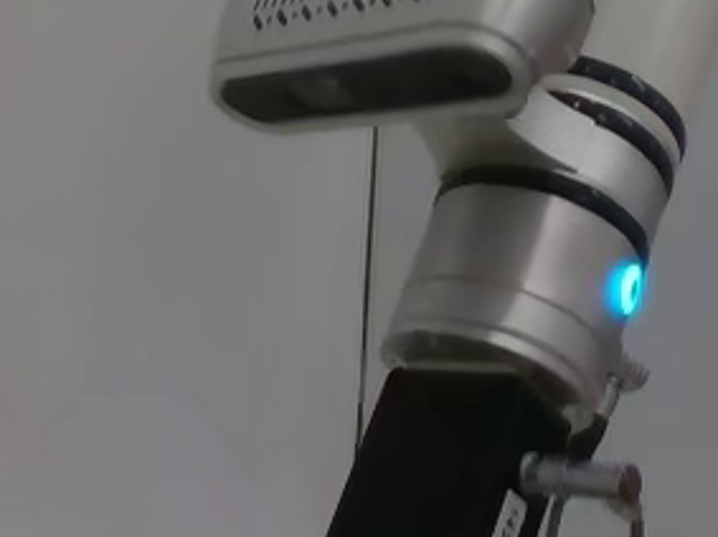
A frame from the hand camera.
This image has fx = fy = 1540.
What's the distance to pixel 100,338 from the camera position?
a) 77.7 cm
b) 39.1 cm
a
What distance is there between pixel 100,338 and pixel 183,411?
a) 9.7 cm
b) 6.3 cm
a
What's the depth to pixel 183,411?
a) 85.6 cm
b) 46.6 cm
a
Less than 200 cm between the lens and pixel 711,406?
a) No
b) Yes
b
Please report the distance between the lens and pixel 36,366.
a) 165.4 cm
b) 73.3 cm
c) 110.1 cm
b
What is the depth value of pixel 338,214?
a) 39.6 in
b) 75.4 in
a
